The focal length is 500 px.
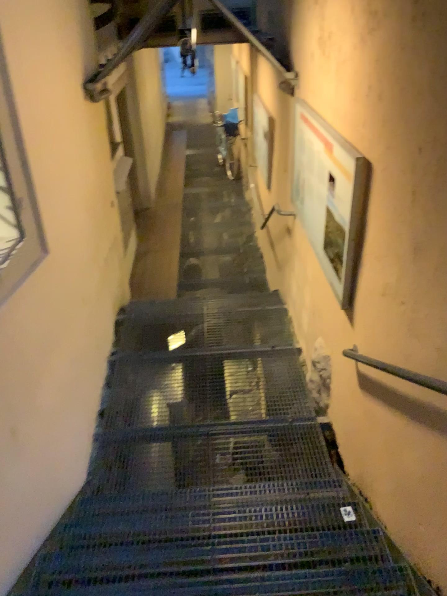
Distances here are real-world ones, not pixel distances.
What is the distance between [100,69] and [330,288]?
101 inches

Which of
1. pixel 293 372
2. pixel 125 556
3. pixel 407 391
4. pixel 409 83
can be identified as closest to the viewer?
pixel 409 83

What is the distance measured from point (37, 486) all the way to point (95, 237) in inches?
87.1

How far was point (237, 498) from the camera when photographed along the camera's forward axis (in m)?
2.87

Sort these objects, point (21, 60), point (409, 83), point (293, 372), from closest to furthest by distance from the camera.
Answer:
1. point (409, 83)
2. point (21, 60)
3. point (293, 372)

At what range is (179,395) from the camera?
3990 mm

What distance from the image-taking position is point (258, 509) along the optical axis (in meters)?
2.72

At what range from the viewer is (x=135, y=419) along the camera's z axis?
3.81m

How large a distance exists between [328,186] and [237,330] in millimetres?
1933

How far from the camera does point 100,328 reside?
14.0 feet

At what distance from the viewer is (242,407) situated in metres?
3.84

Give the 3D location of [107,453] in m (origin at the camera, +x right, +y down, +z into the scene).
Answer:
(-0.81, 1.14, 3.50)

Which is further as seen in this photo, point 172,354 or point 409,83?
point 172,354

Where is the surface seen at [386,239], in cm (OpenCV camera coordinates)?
(76, -24, 231)

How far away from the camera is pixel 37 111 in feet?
9.61

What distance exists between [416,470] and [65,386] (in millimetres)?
2148

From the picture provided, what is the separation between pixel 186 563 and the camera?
2.32m

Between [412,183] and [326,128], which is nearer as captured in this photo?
[412,183]

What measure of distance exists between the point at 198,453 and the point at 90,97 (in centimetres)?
293

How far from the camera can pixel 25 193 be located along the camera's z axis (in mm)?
2785

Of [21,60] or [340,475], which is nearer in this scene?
[21,60]

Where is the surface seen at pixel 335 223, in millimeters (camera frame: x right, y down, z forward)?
(705, -425, 3117)

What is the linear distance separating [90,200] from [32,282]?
153cm
